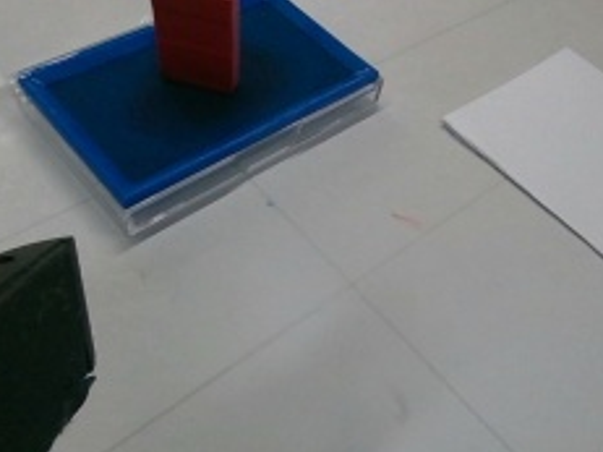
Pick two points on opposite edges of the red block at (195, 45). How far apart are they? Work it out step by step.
True size ≈ 3.3 cm
Edge pixels: (157, 45), (238, 45)
Apparent size = 238 - 157 = 81 px
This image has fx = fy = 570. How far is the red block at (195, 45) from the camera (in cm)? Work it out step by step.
Distance from the camera = focal length × true size / apparent size = 570 × 3.3 / 81 = 23.2 cm
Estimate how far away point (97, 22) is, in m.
0.28
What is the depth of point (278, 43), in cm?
26.5
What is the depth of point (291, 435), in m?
0.19
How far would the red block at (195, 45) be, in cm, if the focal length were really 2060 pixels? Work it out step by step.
Distance from the camera = focal length × true size / apparent size = 2060 × 3.3 / 81 = 83.9 cm
